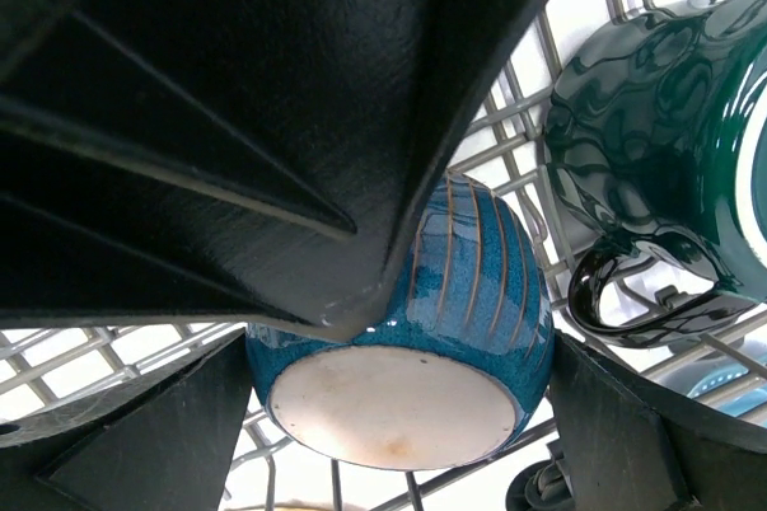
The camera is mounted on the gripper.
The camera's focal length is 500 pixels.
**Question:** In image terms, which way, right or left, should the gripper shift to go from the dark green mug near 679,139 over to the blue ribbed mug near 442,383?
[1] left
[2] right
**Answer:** [1] left

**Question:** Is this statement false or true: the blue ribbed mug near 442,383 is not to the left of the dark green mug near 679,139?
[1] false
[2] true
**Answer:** [1] false

